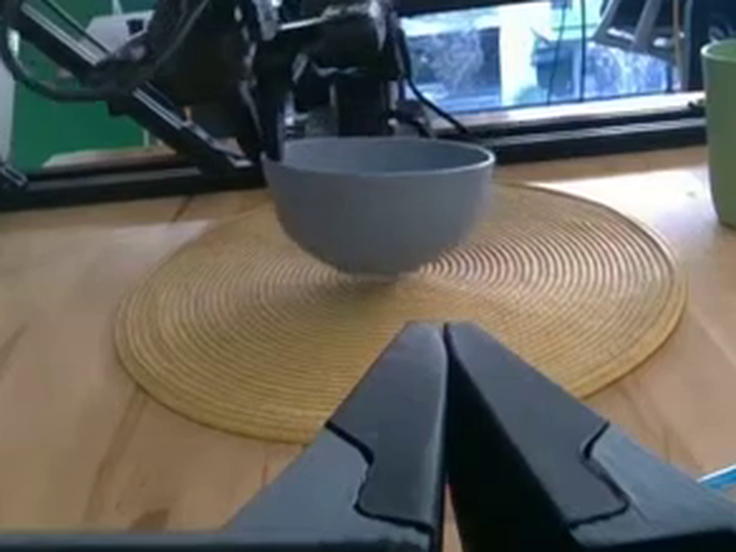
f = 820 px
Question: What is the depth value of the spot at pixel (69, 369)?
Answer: ~47.8 centimeters.

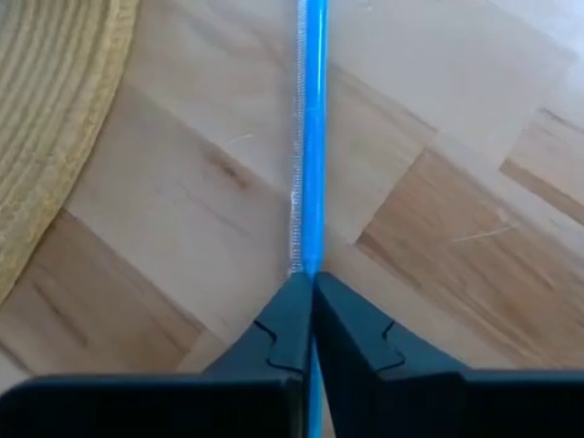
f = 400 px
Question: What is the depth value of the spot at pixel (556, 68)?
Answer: ~11.7 centimeters.

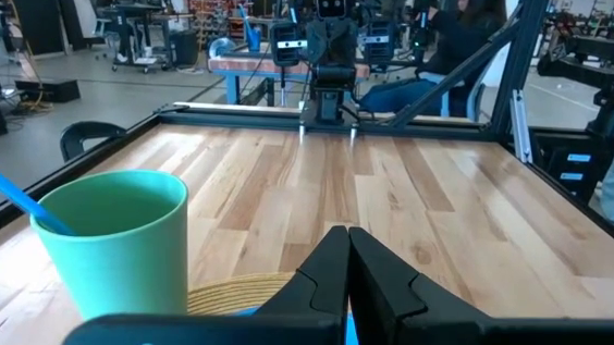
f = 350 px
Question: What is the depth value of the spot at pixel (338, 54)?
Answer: ~57.1 centimeters.

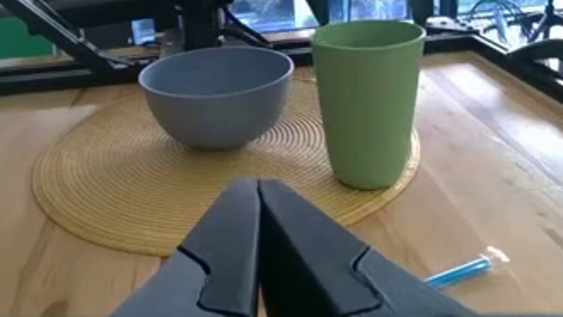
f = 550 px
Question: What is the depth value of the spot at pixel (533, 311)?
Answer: ~34.3 centimeters.

